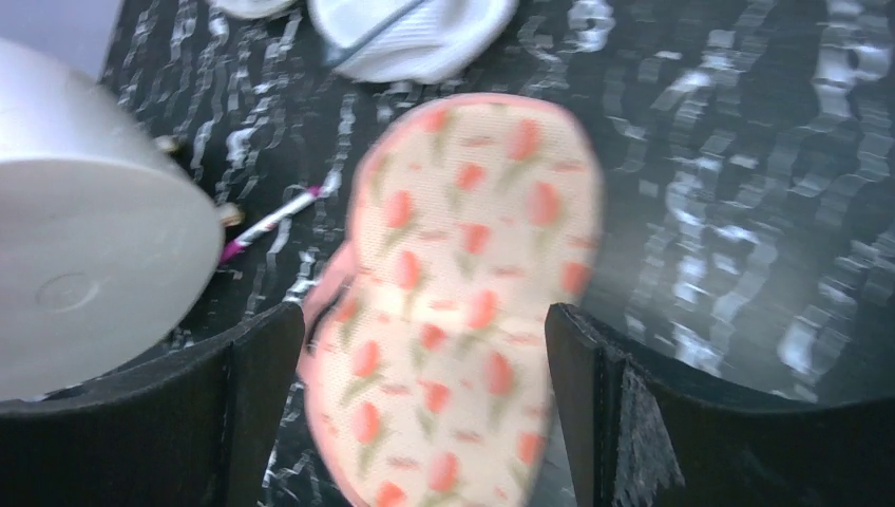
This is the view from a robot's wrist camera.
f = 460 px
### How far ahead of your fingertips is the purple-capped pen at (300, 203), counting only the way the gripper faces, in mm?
223 millimetres

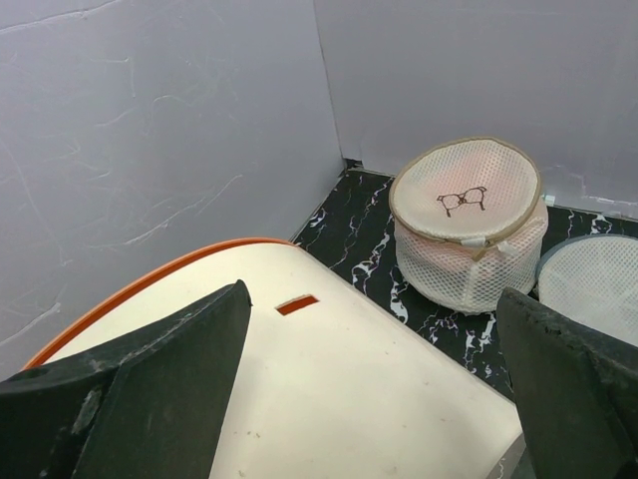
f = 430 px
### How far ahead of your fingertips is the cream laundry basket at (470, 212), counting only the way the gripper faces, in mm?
243 millimetres

